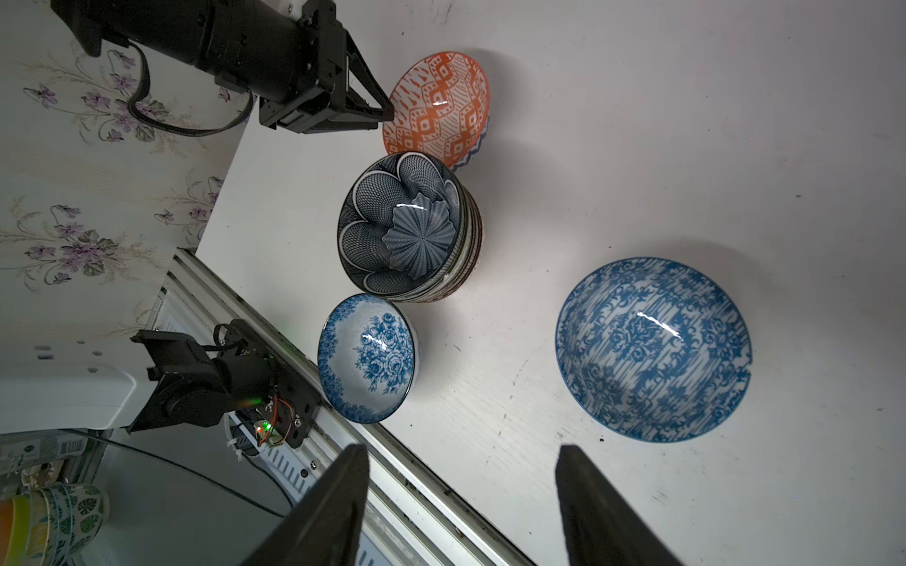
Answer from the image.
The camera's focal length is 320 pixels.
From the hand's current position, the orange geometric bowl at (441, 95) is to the left.
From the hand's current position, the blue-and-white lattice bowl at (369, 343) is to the left.
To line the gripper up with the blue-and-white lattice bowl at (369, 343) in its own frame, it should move 9.9 cm to the left and 13.2 cm down.
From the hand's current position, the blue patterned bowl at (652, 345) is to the right.
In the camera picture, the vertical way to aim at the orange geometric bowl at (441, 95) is up.
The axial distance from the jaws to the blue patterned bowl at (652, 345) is 14.6 cm.
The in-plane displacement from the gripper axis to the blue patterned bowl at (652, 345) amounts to 15.8 cm to the right and 6.9 cm down.
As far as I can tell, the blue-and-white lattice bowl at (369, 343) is 36.1 cm from the camera.
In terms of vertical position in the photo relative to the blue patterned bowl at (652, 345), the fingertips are further down.
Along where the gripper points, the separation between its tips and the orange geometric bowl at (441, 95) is 33.3 cm.
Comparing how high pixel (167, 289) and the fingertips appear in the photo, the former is higher.
